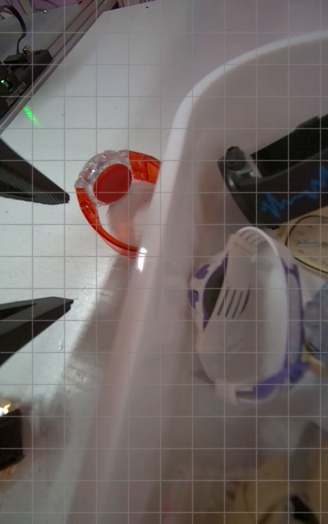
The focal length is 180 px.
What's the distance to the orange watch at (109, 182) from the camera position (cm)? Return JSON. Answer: {"result_cm": 12.5}
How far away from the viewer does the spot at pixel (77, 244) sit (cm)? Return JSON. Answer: {"result_cm": 14.0}
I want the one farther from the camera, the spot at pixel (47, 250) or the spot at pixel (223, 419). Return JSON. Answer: {"result": "spot at pixel (47, 250)"}
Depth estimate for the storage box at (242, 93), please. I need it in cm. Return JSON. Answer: {"result_cm": 8.1}
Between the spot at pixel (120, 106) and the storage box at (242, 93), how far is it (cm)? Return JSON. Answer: {"result_cm": 16.7}
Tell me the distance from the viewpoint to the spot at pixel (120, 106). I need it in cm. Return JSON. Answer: {"result_cm": 19.9}
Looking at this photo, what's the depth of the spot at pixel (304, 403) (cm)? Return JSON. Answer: {"result_cm": 8.1}
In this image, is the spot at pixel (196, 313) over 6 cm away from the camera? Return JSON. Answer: {"result": true}
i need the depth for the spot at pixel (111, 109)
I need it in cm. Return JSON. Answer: {"result_cm": 19.9}
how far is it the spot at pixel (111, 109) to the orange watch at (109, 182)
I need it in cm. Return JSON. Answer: {"result_cm": 13.3}
